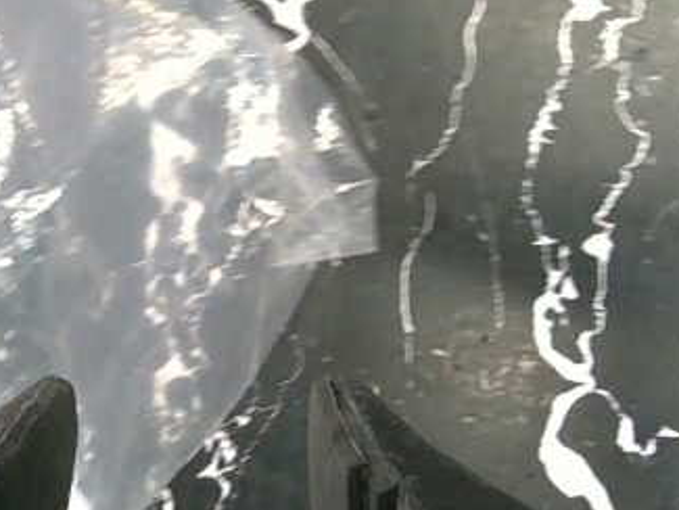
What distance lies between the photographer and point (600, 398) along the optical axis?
0.916ft

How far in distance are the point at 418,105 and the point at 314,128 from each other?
0.111 ft

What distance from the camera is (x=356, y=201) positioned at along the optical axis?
11.49 inches

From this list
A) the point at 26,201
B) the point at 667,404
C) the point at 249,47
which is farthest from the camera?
the point at 26,201

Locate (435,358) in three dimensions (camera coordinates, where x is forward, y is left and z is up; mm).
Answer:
(291, -29, -33)

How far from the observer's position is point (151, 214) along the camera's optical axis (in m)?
0.31

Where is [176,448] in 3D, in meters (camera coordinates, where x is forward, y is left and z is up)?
(0.322, 0.059, -0.070)

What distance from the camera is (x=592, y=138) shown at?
27.0 cm

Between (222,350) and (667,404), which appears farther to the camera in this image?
(222,350)

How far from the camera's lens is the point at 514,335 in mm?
284

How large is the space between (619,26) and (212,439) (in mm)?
186

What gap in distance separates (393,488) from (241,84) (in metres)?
0.22

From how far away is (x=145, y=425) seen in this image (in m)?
0.32

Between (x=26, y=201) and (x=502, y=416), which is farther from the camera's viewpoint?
(x=26, y=201)

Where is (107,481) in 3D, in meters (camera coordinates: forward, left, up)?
(0.332, 0.088, -0.086)

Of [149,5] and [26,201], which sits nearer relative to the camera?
[149,5]

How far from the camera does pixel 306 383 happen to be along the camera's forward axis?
305 mm

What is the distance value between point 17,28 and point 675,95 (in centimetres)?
21.8

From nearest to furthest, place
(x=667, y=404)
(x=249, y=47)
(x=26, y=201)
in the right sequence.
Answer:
(x=667, y=404)
(x=249, y=47)
(x=26, y=201)

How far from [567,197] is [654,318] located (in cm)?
4.3

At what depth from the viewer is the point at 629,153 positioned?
268 millimetres

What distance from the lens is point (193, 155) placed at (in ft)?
1.00
